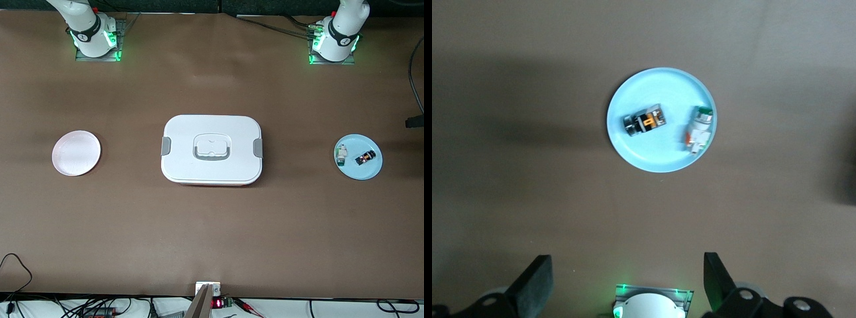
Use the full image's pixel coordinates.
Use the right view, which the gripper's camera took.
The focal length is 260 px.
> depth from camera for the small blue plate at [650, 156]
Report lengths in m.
approx. 0.481 meters
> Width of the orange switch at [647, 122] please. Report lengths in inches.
approx. 1.5 inches
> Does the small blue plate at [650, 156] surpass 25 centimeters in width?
no
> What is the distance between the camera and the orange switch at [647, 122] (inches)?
approx. 16.5 inches
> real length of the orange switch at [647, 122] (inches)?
approx. 2.6 inches
